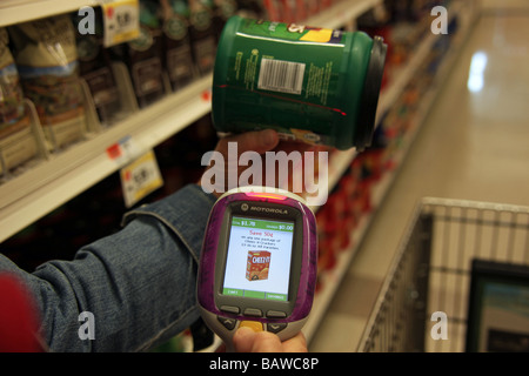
What distance is there between the handheld barcode scanner located at column 258, row 263 and the green canister located at column 298, row 82?
1. 19 centimeters
2. 9 centimeters
=> 1.
Guess how far the green canister is from the lens.
1. 38 centimeters
2. 165 centimeters
3. 79 centimeters
=> 3.
Compute the depth of the price tag on shelf located at column 140, row 179 in camera coordinates.
1. 200 centimeters
2. 107 centimeters
=> 2.
Estimate depth: the handheld barcode scanner.
1. 10 centimeters
2. 19 centimeters
3. 37 centimeters
4. 73 centimeters
=> 4.
What is the distance between the camera and the point at column 267, row 161?
1. 22 centimeters
2. 87 centimeters
3. 11 centimeters
4. 44 centimeters
=> 2.
What's the z-distance of the point at column 228, row 123 from the camera?
1. 82 centimeters
2. 228 centimeters
3. 115 centimeters
4. 162 centimeters
=> 1.
Give me the depth of the point at column 526, row 270.
1. 365 centimeters
2. 158 centimeters
3. 240 centimeters
4. 104 centimeters
=> 4.
Is the separation between the point at column 100, row 68 and the camera under 210 centimeters?
1. No
2. Yes
=> 2.
